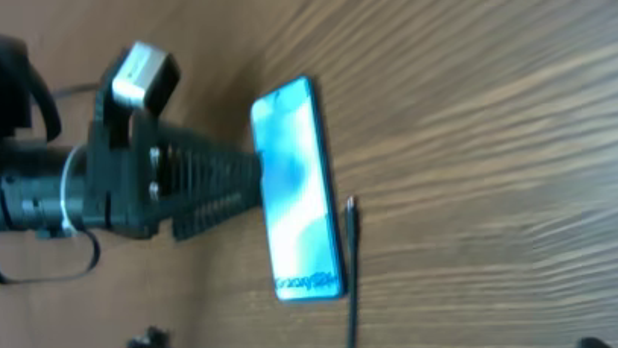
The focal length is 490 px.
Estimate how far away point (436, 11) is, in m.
0.283
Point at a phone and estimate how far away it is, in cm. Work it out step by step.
Pixel: (287, 122)
Edges: (282, 87), (313, 299)
Apparent size = √((313 − 282)² + (299 − 87)²) = 214 px
True size ≈ 15.7 cm
Distance = focal length × true size / apparent size = 490 × 15.7 / 214 = 35.9 cm
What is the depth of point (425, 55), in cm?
28.9
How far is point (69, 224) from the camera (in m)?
0.310
